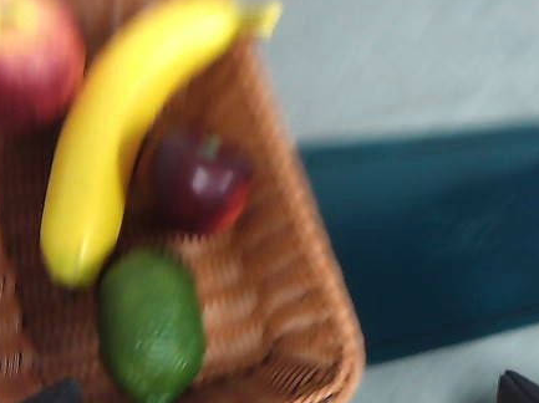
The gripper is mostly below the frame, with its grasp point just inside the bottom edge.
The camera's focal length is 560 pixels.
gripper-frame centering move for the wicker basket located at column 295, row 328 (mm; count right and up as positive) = +1, -86
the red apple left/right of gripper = left
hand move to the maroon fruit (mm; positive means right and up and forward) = -51, +3, +191
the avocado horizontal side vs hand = left
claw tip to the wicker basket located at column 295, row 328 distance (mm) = 208
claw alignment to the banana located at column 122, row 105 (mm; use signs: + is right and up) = -96, +38
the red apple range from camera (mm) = 285
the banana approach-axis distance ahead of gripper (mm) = 224
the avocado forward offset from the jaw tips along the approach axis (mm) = 145
